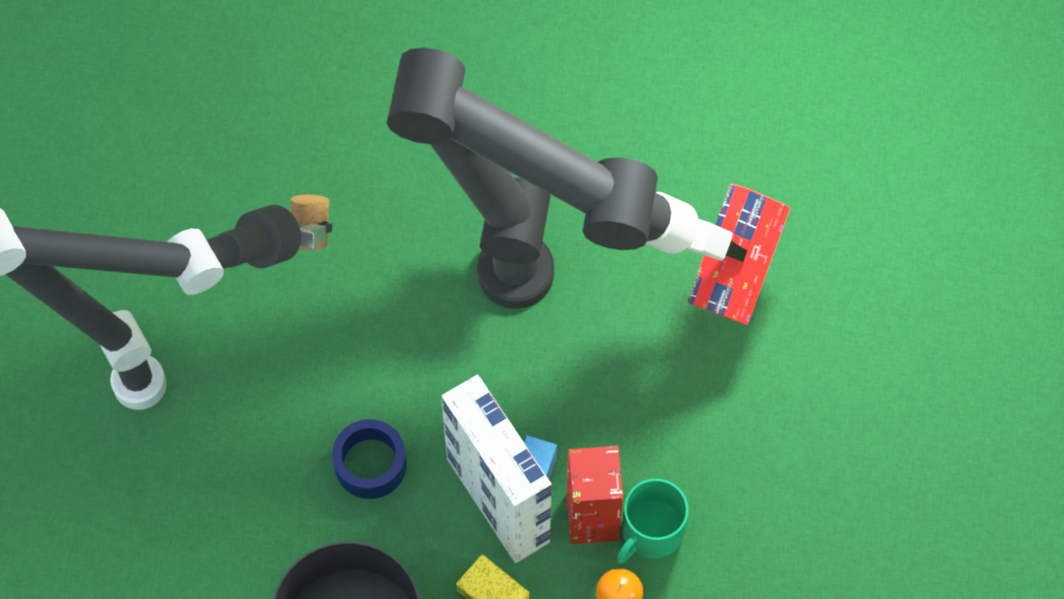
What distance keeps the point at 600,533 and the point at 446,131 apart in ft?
2.102

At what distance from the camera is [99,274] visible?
351.4 cm

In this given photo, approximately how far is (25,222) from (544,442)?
0.852 metres

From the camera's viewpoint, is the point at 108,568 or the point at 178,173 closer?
the point at 108,568

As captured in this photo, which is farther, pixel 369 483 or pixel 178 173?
pixel 178 173

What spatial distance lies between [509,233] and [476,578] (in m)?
0.475

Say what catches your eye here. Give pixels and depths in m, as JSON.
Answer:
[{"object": "box", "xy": [497, 468], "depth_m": 3.130}]

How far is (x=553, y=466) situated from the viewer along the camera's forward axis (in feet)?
11.134

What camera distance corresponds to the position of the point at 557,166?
3066mm

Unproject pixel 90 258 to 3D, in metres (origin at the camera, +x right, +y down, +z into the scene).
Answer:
(-0.542, -0.051, 2.949)

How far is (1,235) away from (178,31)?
895 mm

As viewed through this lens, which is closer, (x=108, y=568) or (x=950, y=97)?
(x=108, y=568)

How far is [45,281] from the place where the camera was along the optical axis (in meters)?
2.984

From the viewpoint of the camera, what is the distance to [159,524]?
11.029ft

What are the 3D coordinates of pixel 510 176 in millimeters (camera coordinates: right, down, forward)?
(-29, -166, 3239)

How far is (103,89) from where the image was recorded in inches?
143.16

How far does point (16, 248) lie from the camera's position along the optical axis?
9.358 ft

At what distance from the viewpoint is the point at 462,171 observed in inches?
124.22
